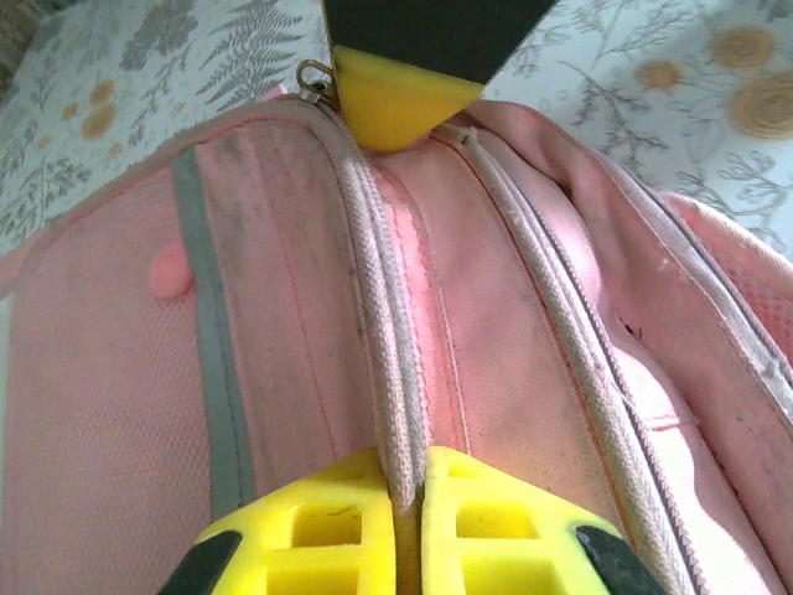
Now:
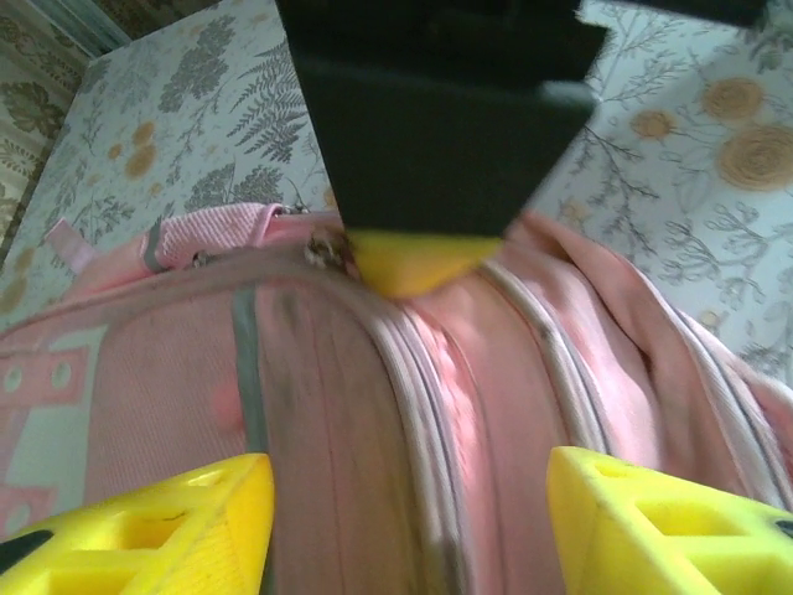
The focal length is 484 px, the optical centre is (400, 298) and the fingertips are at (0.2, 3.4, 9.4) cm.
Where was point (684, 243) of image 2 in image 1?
[696, 194]
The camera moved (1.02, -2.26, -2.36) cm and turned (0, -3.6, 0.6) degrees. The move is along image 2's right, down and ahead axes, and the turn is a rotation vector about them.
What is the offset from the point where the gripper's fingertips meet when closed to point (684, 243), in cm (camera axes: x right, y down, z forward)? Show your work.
Same point in image 1: (696, 194)
Lens distortion: small
With the camera's turn undone = (696, 194) rotated by (0, 3.6, -0.6) degrees = (738, 186)
Parallax in y = 186 - 243 = -57 px
Pixels from centre = 186 - 298 = -112 px
Depth = (focal length * move down - pixels from centre * move ahead) / parallax = (484 * (-2.26) - (-112) * (-2.36)) / (-57) = (-1093.84 - 264.32) / (-57) = -1358.16 / (-57) = 23.8 cm
Right of the camera: about 14.2 cm
Down from the camera: about -2.7 cm
From the fingertips = (right, down, depth) - fingertips = (14.2, -2.7, 23.8) - (0.2, 3.4, 9.4) = (14.0, -6.1, 14.4) cm
Would the fingertips close on that exact spot? no
